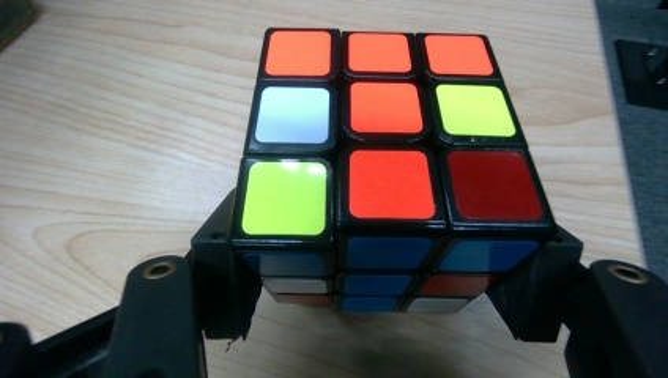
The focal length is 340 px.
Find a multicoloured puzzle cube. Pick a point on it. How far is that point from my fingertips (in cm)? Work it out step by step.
Where the fingertips would meet: pixel (360, 208), depth ≈ 11.2 cm
Multicoloured puzzle cube: pixel (393, 208), depth ≈ 5.7 cm
Ahead = object depth − fingertip depth = 5.7 − 11.2 = -5.5 cm
Right of the fingertips ≈ 0.1 cm
Down from the fingertips ≈ -0.3 cm
Total distance = √(ahead² + right² + down²) = √((-5.5)² + 0.1² + (-0.3)²) = 5.5 cm
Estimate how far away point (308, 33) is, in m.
0.08
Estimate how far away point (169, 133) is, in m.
0.15
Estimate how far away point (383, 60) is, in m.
0.07
